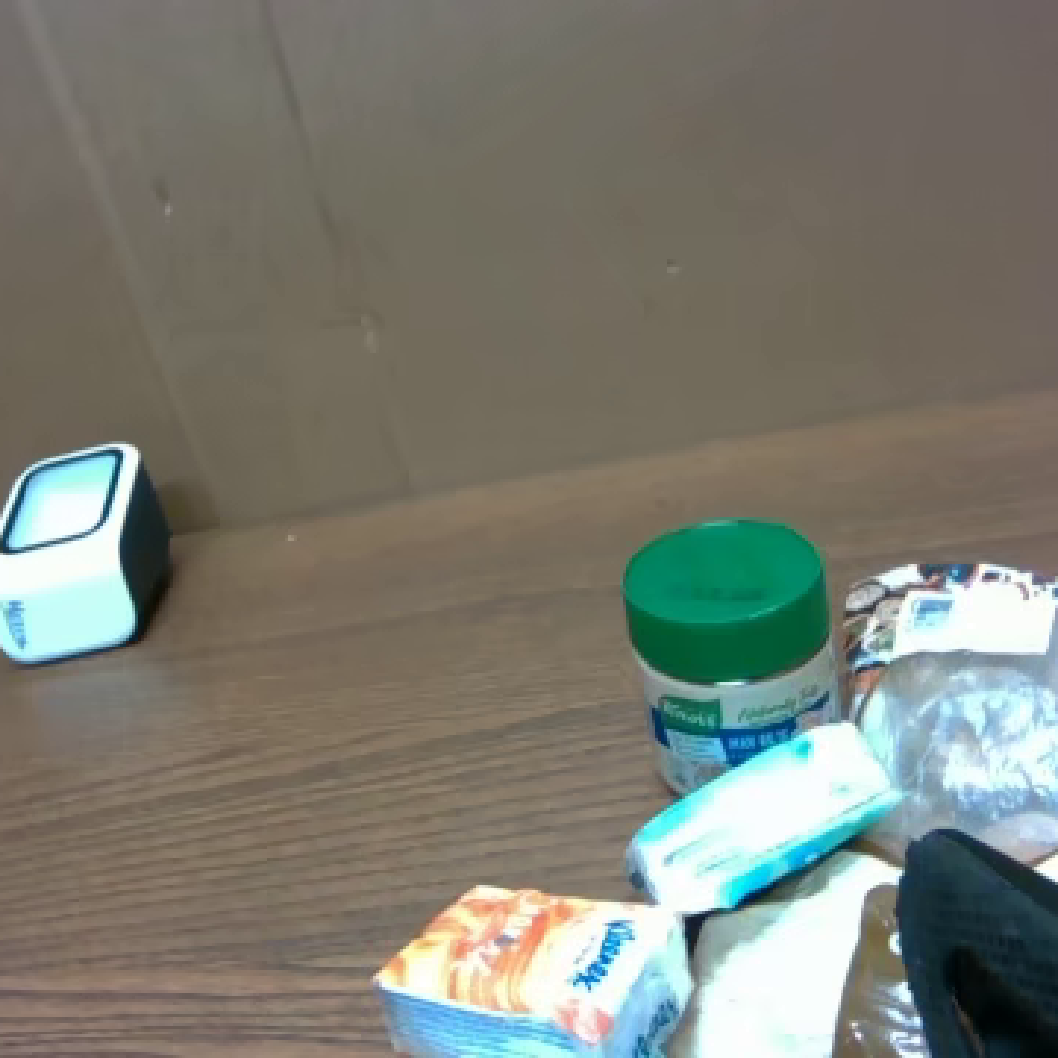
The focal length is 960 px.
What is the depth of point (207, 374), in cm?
64.6
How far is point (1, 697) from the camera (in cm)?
54.4
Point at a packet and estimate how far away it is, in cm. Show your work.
Location: (536, 974)
Edges: (380, 971), (686, 971)
Size in the image = 686 - 380 = 306 px
Physical size ≈ 8.4 cm
Depth = focal length · physical size / size in the image = 960 · 8.4 / 306 = 26.4 cm
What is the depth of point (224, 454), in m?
0.672
